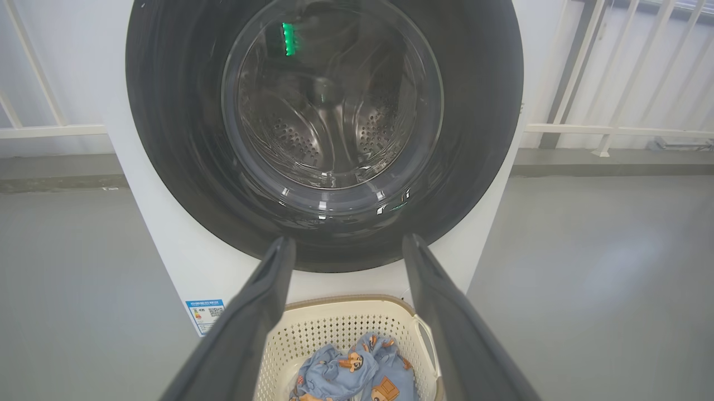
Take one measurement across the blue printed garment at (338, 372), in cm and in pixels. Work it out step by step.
Actual size ≈ 13.0 cm
Edges: (298, 372), (375, 372)
Apparent size = 375 - 298 = 77 px
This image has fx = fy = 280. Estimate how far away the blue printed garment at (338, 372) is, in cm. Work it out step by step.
Depth = focal length · actual size / apparent size = 280 · 13.0 / 77 = 47.3 cm
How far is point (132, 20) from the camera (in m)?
0.268
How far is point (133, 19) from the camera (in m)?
0.268
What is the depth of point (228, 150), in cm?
37.3
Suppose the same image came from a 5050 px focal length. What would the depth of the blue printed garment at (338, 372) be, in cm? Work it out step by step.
Depth = focal length · actual size / apparent size = 5050 · 13.0 / 77 = 852.6 cm
